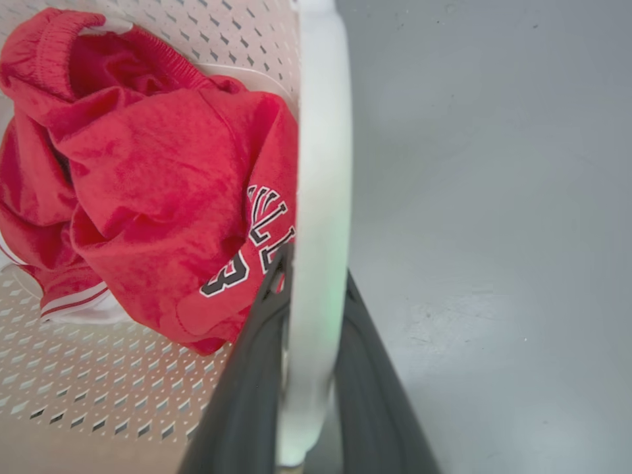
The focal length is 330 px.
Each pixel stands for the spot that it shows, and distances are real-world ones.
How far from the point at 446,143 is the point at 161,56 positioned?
25.2cm

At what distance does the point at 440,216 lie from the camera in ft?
1.068

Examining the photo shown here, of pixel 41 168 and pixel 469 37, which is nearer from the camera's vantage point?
pixel 41 168

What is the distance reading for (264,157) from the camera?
7.14 inches

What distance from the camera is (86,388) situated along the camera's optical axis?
21.2cm

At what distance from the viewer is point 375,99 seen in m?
0.314

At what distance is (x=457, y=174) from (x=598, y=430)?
30.6cm

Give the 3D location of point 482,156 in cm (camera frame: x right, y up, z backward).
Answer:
(15.6, 7.6, -30.9)

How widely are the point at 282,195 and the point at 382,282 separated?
20.4 cm

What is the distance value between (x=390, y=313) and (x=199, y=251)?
23.5cm

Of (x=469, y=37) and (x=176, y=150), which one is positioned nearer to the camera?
(x=176, y=150)

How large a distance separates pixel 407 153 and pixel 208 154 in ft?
0.689

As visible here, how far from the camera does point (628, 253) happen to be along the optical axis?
0.300 meters

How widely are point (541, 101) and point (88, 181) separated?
36.0 centimetres

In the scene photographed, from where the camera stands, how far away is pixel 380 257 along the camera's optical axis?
1.109 ft

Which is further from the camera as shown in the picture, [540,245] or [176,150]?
[540,245]

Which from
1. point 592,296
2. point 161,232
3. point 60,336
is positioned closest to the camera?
point 161,232

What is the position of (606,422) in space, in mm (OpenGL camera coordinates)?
(300, -192, -330)

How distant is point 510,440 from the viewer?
35.2cm

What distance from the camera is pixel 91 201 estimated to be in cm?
16.8

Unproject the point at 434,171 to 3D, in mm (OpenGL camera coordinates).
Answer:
(115, 64, -319)

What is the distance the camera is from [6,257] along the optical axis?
23.8 cm

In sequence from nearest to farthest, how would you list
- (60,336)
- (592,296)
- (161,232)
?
(161,232)
(60,336)
(592,296)
